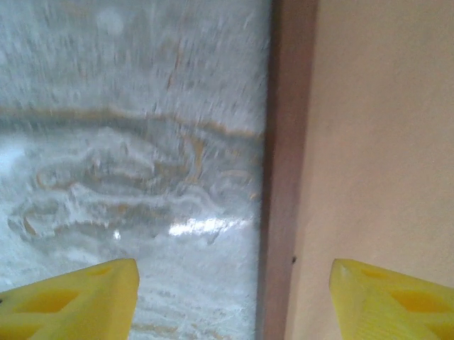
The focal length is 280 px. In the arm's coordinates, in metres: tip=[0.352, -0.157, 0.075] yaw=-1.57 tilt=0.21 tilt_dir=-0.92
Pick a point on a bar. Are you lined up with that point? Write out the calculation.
Bar: at (284, 142)
Where the gripper would land: (215, 203)
Gap right in the image ≈ 0.032 m
Gap up in the image ≈ 0.034 m
Image right, in the arm's axes = (cos(yaw), sin(yaw)) = (cos(-1.57), sin(-1.57)) = (0.001, -1.000)
Image up, in the arm's axes = (-sin(yaw), cos(yaw)) = (1.000, 0.001)
Move = gap right × image right + gap up × image up = 0.032 × (0.001, -1.000) + 0.034 × (1.000, 0.001) = (0.034, -0.032) m
Goal = tip + move = (0.352, -0.157) + (0.034, -0.032) = (0.386, -0.189) m
Distance to move = √(0.034² + (-0.032)²) = 0.047 m
Lined up (within 0.02 m)? 0.047 ≥ 0.02, so no
